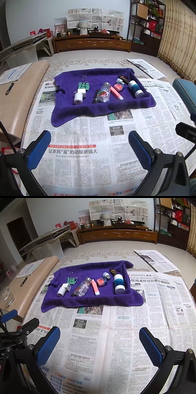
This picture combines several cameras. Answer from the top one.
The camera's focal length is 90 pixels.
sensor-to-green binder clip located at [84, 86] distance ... 35.9 centimetres.
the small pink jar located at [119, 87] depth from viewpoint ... 35.9 centimetres.
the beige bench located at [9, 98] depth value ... 25.5 centimetres.
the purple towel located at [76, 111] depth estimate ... 27.1 centimetres.
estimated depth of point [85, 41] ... 177.6 centimetres.
